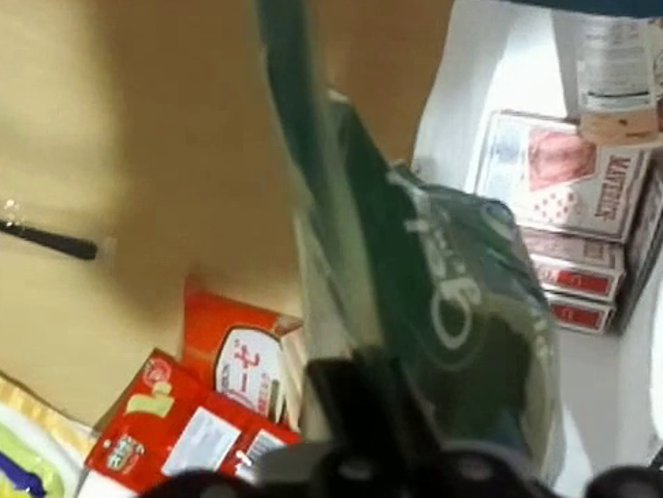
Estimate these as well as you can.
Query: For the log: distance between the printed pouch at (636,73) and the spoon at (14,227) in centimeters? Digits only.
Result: 45
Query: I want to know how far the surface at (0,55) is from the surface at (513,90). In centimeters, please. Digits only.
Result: 35
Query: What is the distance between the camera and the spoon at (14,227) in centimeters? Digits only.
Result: 75
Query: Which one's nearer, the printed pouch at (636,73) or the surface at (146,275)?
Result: printed pouch at (636,73)
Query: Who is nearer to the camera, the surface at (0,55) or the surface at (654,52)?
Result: surface at (654,52)
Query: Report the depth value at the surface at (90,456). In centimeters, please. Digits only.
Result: 72
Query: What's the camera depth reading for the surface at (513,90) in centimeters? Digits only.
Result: 63
